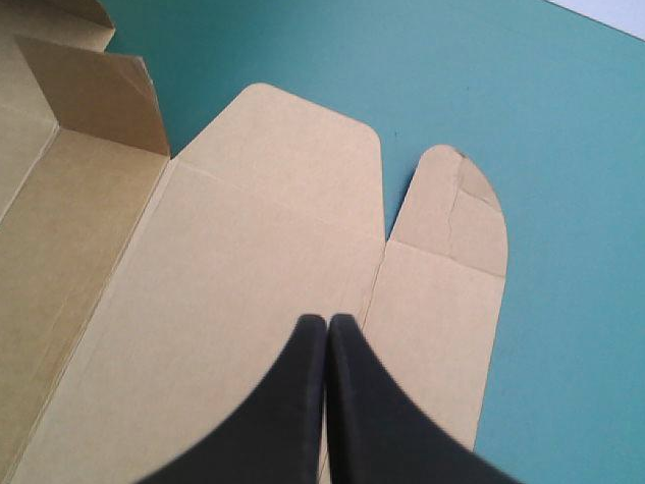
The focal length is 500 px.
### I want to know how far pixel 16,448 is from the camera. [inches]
around 13.0 in

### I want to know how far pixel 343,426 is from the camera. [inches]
around 3.1 in

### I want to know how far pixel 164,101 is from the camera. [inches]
around 16.4 in

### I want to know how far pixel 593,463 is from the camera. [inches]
around 14.7 in

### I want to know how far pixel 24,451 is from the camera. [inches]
around 13.0 in

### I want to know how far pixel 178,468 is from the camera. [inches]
around 2.5 in

